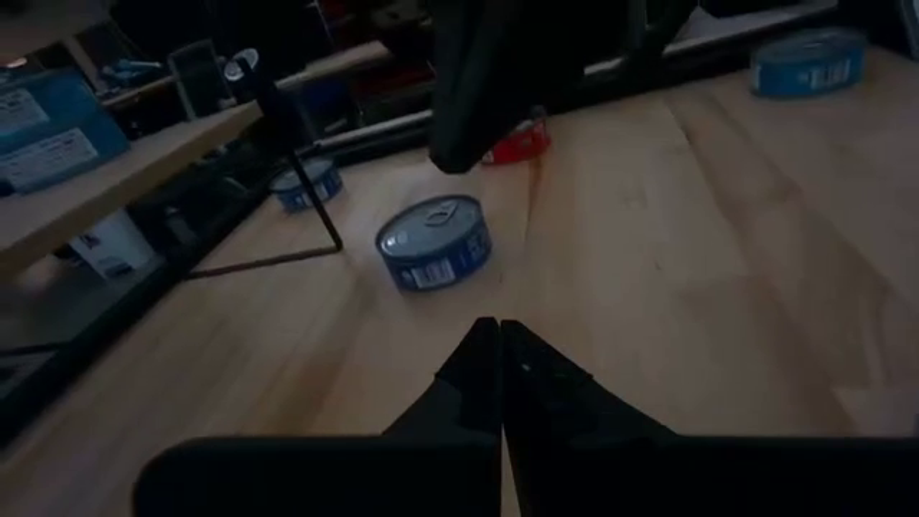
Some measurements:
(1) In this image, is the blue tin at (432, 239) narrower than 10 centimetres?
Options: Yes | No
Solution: Yes
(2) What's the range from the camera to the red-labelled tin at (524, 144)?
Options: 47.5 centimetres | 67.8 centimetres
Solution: 47.5 centimetres
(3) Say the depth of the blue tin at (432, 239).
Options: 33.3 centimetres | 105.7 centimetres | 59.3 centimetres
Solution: 33.3 centimetres
